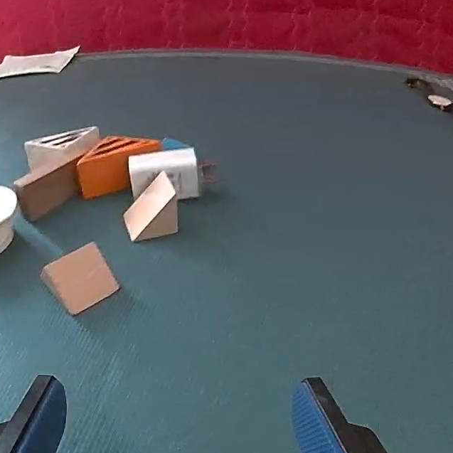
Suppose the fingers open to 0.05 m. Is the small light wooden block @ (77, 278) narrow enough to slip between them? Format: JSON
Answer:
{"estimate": true}
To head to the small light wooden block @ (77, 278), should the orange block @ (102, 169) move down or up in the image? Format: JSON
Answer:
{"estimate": "down"}
